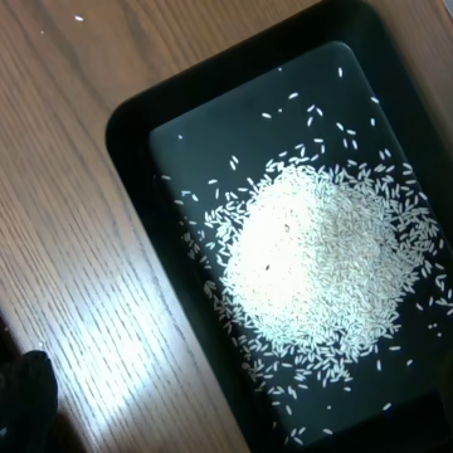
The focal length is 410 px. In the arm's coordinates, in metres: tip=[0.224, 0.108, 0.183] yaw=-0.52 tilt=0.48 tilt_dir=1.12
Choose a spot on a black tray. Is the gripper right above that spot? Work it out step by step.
Black tray: pixel (189, 123)
Spot straight below the gripper: (252, 281)
Gap right in the image: about -0.046 m
Gap up in the image: about 0.110 m
Image right, in the arm's axes = (cos(yaw), sin(yaw)) = (cos(-0.52), sin(-0.52)) = (0.868, -0.497)
Image up, in the arm's axes = (-sin(yaw), cos(yaw)) = (0.497, 0.868)
Move = gap right * image right + gap up * image up = -0.046 * (0.868, -0.497) + 0.110 * (0.497, 0.868) = (0.015, 0.118) m
New position = tip + move = (0.224, 0.108) + (0.015, 0.118) = (0.239, 0.226) m
Length of the move = sqrt(0.015^2 + 0.118^2) = 0.119 m
Lined up (within 0.02 m)? 0.119 >= 0.02, so no
